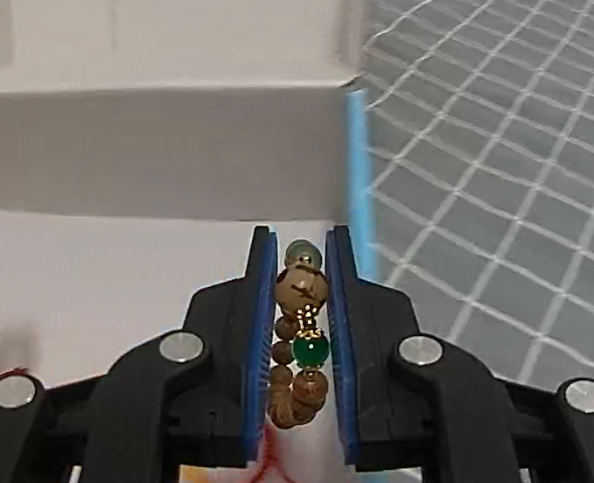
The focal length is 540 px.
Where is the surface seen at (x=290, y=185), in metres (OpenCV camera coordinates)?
(-0.004, -0.034, 0.331)

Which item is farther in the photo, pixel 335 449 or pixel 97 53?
pixel 97 53

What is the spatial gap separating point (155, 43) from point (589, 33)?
1.499ft

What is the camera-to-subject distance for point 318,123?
0.927ft

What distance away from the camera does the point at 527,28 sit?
1.638 feet

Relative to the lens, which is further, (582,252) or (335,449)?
(582,252)

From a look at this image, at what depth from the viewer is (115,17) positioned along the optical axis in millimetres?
464

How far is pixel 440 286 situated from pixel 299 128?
0.135 m

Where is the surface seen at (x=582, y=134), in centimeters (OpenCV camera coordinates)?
(24.1, -8.0, 40.5)

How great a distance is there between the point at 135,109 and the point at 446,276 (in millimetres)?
214

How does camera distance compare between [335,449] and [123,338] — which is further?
[123,338]

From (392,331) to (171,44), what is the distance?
1.483 feet

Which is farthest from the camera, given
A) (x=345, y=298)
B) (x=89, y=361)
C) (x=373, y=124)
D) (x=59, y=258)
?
(x=373, y=124)

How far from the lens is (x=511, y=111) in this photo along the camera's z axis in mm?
426

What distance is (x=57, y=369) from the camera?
312mm

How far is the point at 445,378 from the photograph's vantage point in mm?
73

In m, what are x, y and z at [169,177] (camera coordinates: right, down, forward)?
(-0.079, -0.038, 0.328)

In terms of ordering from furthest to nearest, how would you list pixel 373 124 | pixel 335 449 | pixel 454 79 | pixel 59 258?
1. pixel 454 79
2. pixel 373 124
3. pixel 59 258
4. pixel 335 449

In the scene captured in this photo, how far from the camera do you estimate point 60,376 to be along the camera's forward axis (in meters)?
0.310

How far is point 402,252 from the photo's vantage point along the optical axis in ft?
1.145

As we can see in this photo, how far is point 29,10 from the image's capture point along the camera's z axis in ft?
1.523
